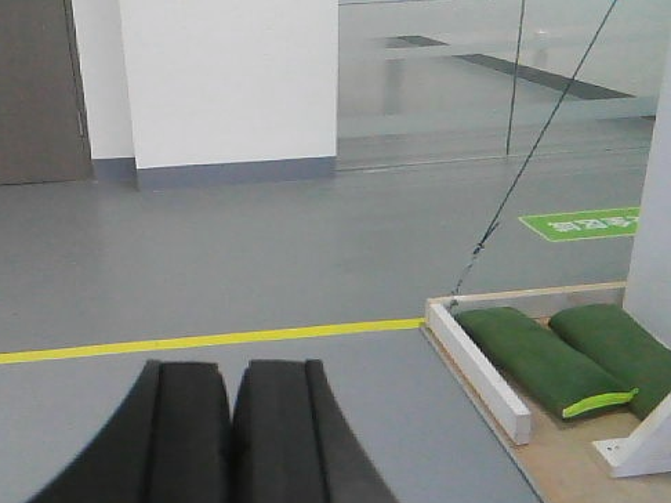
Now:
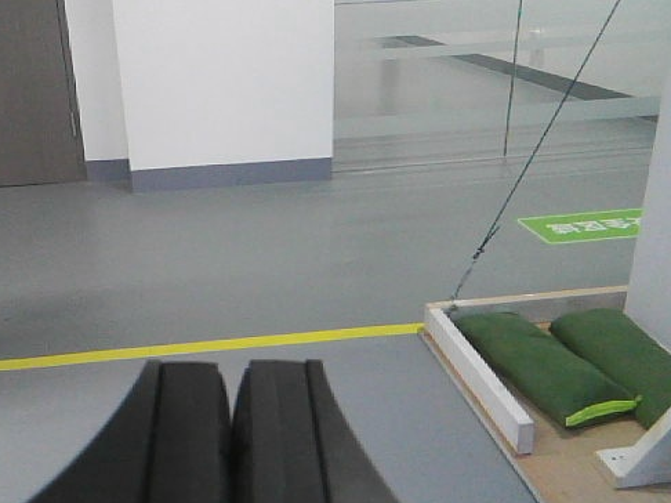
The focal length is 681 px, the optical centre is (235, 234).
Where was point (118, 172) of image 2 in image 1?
[124, 170]
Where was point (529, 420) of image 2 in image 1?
[527, 412]
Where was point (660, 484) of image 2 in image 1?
[654, 474]
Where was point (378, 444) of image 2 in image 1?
[379, 434]
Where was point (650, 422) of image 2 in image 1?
[646, 413]
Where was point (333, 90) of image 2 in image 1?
[336, 90]
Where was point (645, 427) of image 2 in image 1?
[640, 419]
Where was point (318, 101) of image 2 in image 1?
[321, 101]
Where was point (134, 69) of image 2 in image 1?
[140, 69]
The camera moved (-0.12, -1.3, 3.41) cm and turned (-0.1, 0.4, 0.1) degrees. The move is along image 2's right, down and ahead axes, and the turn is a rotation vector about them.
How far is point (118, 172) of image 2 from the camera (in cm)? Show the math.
In image 1: (124, 170)
Lens distortion: small
With the camera's turn undone = (124, 170) rotated by (0.1, -0.4, -0.1) degrees = (119, 169)
Parallax in y = 169 - 172 = -3 px, too small to triangulate
Depth ≈ 336.5 cm
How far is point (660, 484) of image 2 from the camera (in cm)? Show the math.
In image 1: (654, 474)
Lens distortion: small
With the camera's turn undone = (654, 474) rotated by (0.1, -0.4, -0.1) degrees = (648, 471)
Parallax in y = 471 - 484 = -13 px
Pixels from centre = 471 - 234 = 237 px
Depth = (focal length × move down - pixels from centre × move ahead) / parallax = (681 × (-1.3) - 237 × 3.41) / (-13) = (-885.3 - 808.17) / (-13) = -1693.47 / (-13) = 130.3 cm
